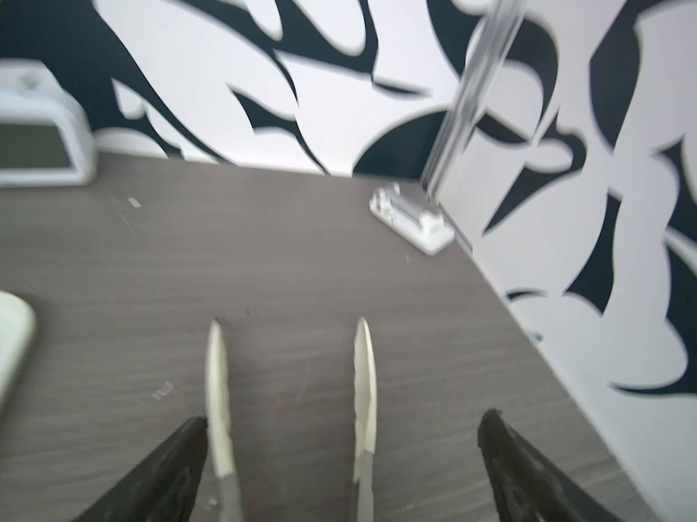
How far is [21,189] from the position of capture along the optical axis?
0.950ft

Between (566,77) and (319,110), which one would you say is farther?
(319,110)

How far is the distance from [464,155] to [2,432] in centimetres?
57.4

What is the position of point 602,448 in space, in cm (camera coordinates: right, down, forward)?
(20.4, 14.1, 23.5)

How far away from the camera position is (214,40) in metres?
0.361

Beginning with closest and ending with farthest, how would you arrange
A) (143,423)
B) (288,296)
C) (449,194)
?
1. (143,423)
2. (288,296)
3. (449,194)

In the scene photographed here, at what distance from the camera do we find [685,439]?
0.802 ft

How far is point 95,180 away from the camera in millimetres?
324

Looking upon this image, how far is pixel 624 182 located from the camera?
11.28 inches

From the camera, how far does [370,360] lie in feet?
0.679

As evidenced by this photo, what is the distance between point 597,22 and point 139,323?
1.668 ft

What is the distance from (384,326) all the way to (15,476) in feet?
0.805

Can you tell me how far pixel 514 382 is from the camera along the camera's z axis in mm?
261

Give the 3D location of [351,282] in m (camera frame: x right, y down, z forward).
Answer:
(0.002, 0.021, 0.304)

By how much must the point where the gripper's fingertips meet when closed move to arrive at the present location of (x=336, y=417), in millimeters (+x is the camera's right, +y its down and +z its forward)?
(-6, 52, 111)

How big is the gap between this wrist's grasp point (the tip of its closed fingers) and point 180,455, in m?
0.046

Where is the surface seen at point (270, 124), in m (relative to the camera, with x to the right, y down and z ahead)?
(-0.117, -0.189, 0.435)

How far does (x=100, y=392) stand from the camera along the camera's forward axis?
18.2cm

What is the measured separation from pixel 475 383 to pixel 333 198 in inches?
10.86

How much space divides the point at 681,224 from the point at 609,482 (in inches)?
8.04

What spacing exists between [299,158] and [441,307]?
31.7 centimetres

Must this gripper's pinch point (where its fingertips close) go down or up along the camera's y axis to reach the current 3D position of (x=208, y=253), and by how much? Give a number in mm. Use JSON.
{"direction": "up", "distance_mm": 58}

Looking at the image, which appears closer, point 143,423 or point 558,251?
point 143,423

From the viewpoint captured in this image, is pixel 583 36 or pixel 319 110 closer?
pixel 583 36

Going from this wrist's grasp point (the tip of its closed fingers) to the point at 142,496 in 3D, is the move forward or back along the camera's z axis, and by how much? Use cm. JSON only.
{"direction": "back", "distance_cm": 3.5}

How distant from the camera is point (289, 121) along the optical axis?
1.444ft

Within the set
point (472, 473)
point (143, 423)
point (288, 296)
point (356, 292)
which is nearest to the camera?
point (143, 423)
